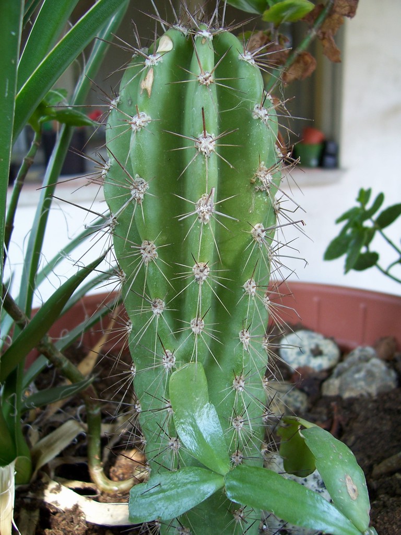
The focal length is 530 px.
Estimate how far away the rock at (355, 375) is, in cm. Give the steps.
Edges: (323, 383), (397, 383)
Real span ≈ 8.0 cm
Span in the image = 397 - 323 = 74 px
Distance from the camera = focal length · real span / span in the image = 530 · 8.0 / 74 = 57.3 cm
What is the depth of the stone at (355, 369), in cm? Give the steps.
Edges: (323, 383), (397, 383)
Real span ≈ 7.9 cm
Span in the image = 397 - 323 = 74 px
Distance from the camera = focal length · real span / span in the image = 530 · 7.9 / 74 = 56.6 cm
